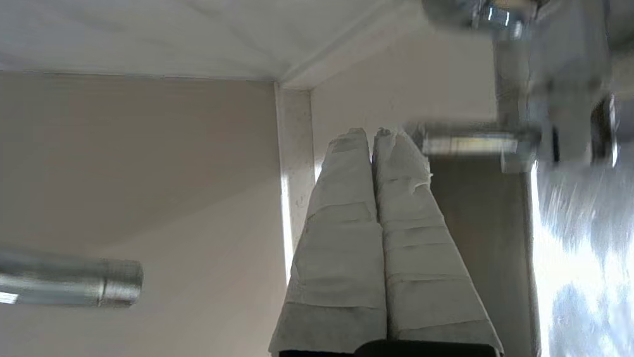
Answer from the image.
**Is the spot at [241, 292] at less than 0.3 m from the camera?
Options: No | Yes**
No

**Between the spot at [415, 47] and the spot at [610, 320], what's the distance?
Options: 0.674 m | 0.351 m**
0.351 m

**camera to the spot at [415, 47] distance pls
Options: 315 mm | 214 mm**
315 mm

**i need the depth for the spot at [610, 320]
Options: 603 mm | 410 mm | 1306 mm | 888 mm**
410 mm

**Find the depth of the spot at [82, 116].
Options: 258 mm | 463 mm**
463 mm

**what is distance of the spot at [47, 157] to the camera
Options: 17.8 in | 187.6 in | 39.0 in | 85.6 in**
17.8 in

